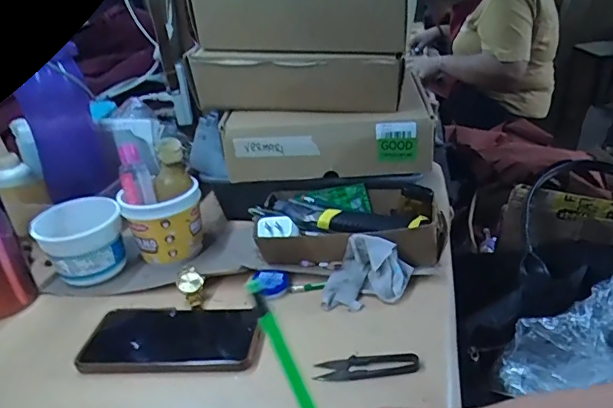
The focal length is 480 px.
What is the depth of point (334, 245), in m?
0.555
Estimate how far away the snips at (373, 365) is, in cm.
44.7
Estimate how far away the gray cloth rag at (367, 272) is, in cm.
53.4
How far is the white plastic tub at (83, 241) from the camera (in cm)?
57.8
